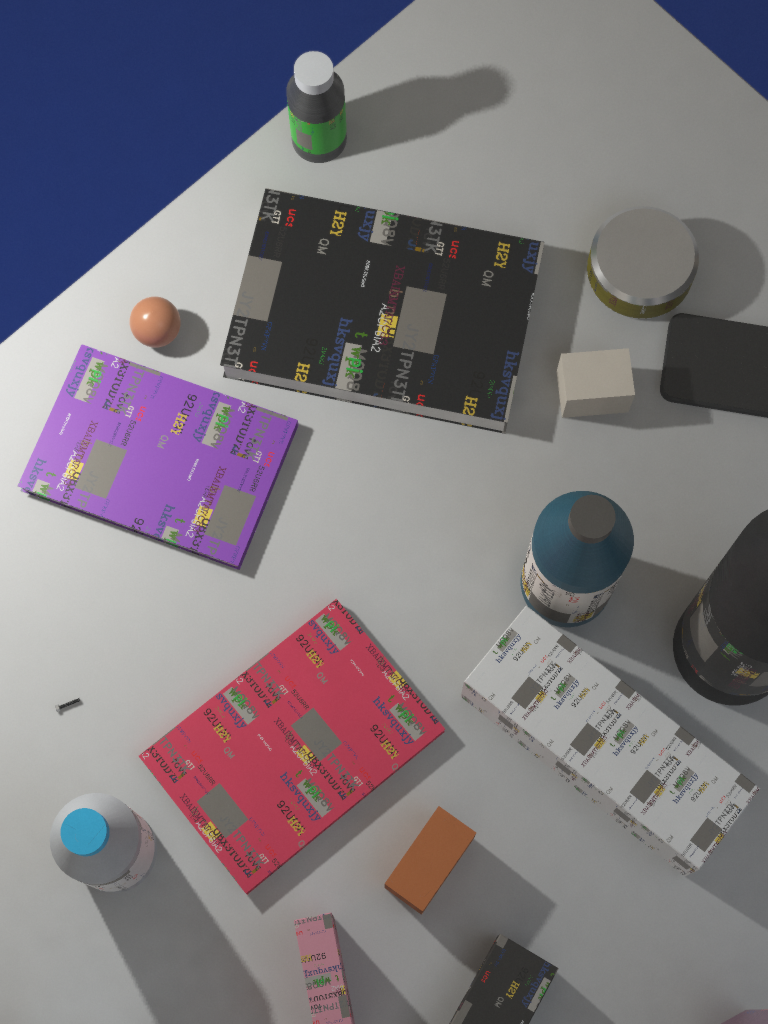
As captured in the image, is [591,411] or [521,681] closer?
[521,681]

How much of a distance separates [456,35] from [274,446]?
0.40 m

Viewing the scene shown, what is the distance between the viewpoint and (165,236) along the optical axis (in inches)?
54.38

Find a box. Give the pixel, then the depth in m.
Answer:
(608, 742), 1.201 m

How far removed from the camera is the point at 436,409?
4.322 feet

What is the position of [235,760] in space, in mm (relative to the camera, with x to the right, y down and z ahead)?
(-109, 182, 1248)

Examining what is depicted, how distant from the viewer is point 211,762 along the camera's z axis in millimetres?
1248

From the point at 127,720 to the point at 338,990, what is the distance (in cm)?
26.2

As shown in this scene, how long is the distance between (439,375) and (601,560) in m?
0.24

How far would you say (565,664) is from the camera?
1217 mm

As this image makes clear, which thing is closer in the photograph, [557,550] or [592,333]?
[557,550]

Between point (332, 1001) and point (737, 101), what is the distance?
2.595ft

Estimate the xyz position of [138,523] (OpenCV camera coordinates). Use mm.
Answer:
(-187, 9, 1299)

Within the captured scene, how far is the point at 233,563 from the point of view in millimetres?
1290

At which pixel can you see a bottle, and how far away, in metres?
(576, 558), 1.152 metres

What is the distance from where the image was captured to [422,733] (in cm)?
125.3

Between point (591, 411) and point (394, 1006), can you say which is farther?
point (591, 411)

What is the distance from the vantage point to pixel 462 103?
141.4 cm

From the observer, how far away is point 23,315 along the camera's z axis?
2.13 meters
